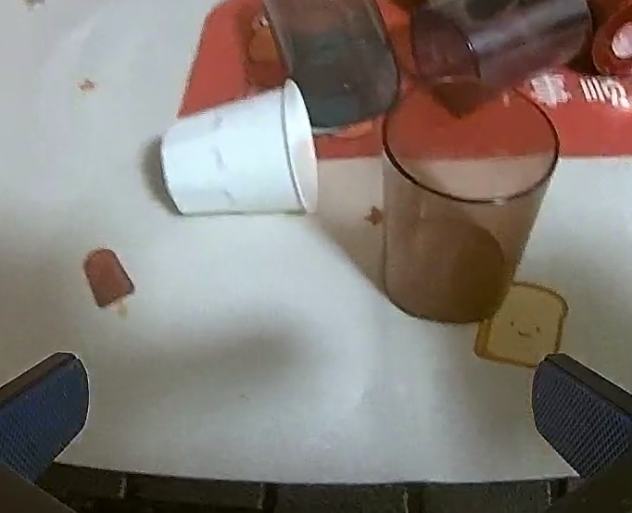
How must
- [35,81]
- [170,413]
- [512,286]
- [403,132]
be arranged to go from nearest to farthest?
[403,132], [170,413], [512,286], [35,81]

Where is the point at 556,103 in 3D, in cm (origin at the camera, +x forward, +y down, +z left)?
(37.5, -8.7, -13.9)

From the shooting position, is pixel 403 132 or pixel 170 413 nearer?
pixel 403 132

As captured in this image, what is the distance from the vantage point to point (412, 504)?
253mm

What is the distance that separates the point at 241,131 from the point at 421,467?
0.16m

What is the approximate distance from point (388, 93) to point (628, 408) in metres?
0.28

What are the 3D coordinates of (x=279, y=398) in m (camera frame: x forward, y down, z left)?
(0.284, 0.059, 0.015)

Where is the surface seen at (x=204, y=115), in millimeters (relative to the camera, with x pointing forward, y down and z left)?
(315, -65, 52)

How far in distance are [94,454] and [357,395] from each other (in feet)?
0.37

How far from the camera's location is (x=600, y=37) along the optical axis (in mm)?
358

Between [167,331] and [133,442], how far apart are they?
0.177 ft

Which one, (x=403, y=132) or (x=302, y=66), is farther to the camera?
(x=302, y=66)

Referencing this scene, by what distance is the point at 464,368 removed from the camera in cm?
28.5

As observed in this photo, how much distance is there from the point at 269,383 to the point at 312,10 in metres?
0.20

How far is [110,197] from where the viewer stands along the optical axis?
0.35 m

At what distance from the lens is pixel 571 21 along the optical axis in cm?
34.8

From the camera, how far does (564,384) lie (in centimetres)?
12.5

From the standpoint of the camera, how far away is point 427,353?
29.1 cm

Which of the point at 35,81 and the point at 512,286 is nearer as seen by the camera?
the point at 512,286

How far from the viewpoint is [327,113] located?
36.3cm

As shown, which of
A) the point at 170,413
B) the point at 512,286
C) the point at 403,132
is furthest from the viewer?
the point at 512,286

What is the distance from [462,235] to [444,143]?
0.04 meters

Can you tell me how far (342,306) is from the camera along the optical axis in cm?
30.7
